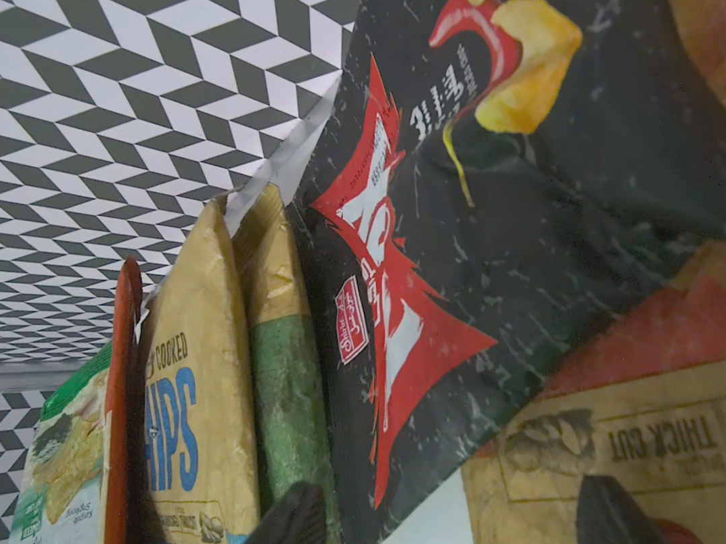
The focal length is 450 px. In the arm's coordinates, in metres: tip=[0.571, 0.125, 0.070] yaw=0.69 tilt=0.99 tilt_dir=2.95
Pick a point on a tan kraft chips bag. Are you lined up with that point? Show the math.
Tan kraft chips bag: pixel (201, 452)
Spot straight below the gripper: (517, 464)
Offset right in the image ≈ -0.152 m
Offset up in the image ≈ -0.016 m, after correcting for the viewing angle (in raw pixels, the point is above the landing spot)
Image right, in the arm's axes = (cos(yaw), sin(yaw)) = (cos(0.69), sin(0.69)) = (0.771, 0.637)
Image up, in the arm's axes = (-sin(yaw), cos(yaw)) = (-0.637, 0.771)
Move = offset right × image right + offset up × image up = -0.152 × (0.771, 0.637) + (-0.016) × (-0.637, 0.771) = (-0.107, -0.109) m
Goal = tip + move = (0.571, 0.125) + (-0.107, -0.109) = (0.464, 0.016) m
Length of the move = √((-0.107)² + (-0.109)²) = 0.153 m
Lined up (within 0.02 m)? 0.153 ≥ 0.02, so no
